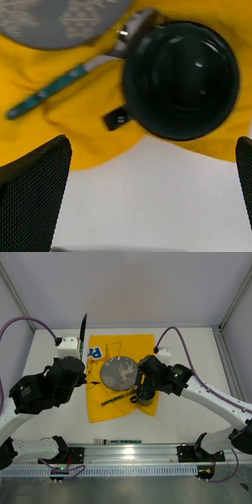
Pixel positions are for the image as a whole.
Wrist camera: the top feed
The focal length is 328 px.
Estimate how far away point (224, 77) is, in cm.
27.1
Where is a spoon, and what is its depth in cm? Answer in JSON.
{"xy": [72, 77], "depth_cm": 33.6}
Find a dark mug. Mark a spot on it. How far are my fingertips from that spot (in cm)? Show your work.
Where the fingertips would meet: pixel (151, 145), depth: about 14.9 cm
Dark mug: pixel (179, 78), depth: about 29.0 cm
Forward = object depth - fingertip depth = 29.0 - 14.9 = 14.1 cm
Right of the fingertips: about 2.3 cm
Down from the fingertips: about -4.2 cm
Distance = sqrt(forward^2 + right^2 + down^2) = sqrt(14.1^2 + 2.3^2 + (-4.2)^2) = 14.9 cm
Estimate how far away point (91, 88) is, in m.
0.350
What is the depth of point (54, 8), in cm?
34.0
